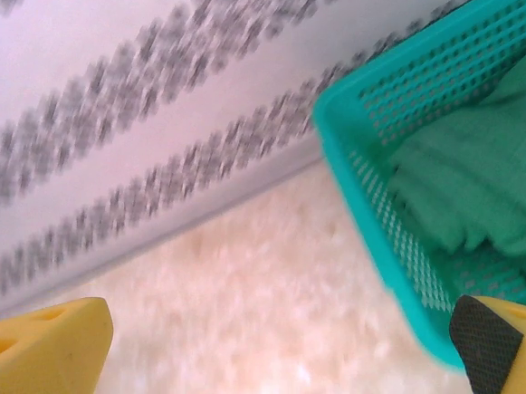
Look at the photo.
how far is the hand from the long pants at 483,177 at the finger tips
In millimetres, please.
210 millimetres.
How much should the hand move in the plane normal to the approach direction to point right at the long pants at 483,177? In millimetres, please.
Right: 139 millimetres, down: 33 millimetres.
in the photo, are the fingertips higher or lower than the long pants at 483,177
Lower.
